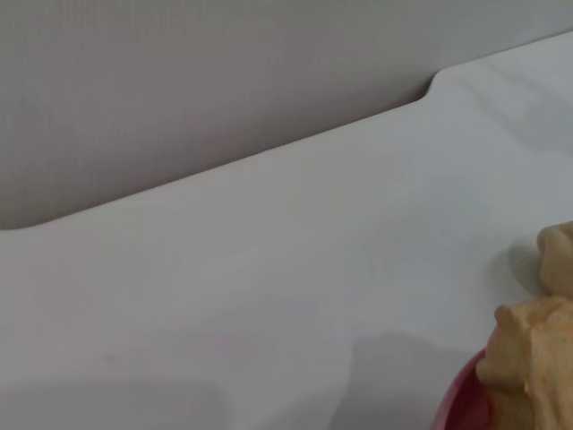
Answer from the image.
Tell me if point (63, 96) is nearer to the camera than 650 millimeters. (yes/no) yes
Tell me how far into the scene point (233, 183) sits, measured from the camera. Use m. 0.335
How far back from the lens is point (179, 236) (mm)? 299
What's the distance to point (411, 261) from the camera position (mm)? 317
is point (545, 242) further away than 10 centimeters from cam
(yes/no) yes
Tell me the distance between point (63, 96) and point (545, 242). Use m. 0.275
